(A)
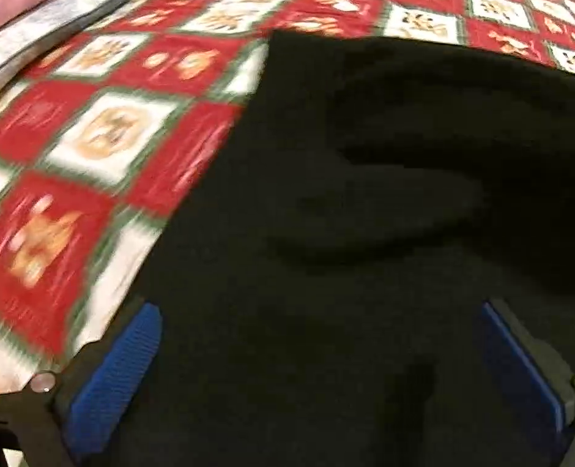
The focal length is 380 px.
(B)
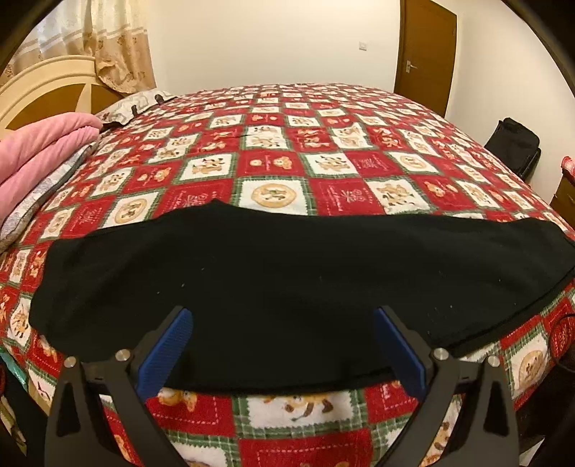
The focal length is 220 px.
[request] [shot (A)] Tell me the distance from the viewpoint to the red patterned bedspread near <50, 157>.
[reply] Close to 0.214 m.
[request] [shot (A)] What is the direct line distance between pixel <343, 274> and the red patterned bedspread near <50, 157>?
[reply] My estimate is 0.205 m.
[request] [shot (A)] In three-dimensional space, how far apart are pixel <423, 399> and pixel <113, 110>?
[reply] Straight line: 0.257 m.
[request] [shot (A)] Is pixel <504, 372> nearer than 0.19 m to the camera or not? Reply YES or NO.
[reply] YES
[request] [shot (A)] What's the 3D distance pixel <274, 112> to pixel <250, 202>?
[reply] Around 0.067 m, point to point.
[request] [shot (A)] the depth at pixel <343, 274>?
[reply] It's about 0.158 m away.
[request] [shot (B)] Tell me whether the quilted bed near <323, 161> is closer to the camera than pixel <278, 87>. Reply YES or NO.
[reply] YES
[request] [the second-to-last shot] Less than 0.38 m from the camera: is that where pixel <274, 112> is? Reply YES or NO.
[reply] YES
